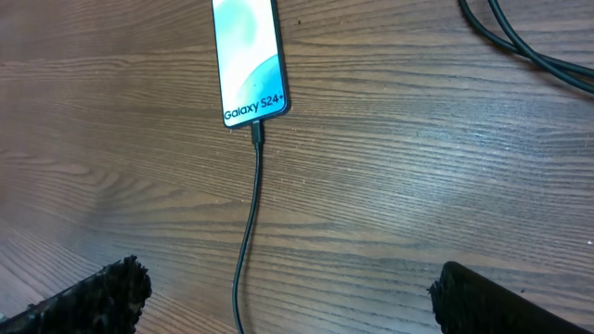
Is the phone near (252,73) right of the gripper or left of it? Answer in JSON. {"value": "left"}
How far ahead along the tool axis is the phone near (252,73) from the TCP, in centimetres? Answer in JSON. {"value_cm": 23.6}
